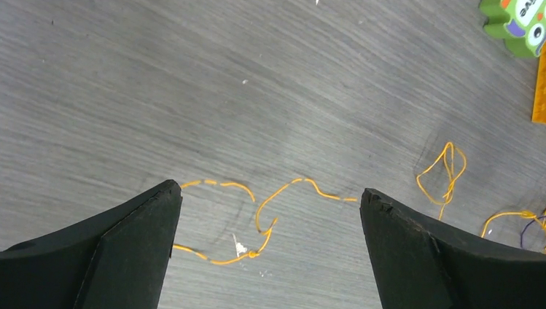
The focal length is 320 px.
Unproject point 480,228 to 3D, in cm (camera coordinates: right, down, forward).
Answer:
(22.2, 7.9, 33.1)

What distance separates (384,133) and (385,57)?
0.197ft

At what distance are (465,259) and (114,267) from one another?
0.292 feet

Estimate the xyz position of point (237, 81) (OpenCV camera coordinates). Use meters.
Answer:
(-0.024, -0.049, 0.210)

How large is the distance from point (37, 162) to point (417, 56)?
0.275m

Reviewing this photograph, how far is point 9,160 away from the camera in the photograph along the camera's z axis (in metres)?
0.183

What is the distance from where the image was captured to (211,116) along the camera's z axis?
0.212 metres

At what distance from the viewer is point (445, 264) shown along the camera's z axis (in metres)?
0.075

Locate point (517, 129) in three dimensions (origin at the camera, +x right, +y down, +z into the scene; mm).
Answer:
(242, -25, 306)

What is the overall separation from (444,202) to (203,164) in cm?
23.4

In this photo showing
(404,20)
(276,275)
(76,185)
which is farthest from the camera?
(276,275)

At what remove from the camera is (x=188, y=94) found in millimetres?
203

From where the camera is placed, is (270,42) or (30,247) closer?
(30,247)

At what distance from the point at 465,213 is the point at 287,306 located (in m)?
0.202

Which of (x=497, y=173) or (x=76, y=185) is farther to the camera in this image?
(x=497, y=173)

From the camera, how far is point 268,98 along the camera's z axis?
22.0 centimetres

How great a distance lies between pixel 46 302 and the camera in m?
0.063

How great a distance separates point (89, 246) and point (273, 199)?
17.4 cm

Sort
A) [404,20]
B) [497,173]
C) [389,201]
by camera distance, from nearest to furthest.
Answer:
[389,201] → [404,20] → [497,173]

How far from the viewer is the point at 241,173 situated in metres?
0.229

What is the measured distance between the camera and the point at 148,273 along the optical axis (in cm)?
11.2

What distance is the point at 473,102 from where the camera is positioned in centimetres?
27.9

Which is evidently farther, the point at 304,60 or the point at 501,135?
the point at 501,135
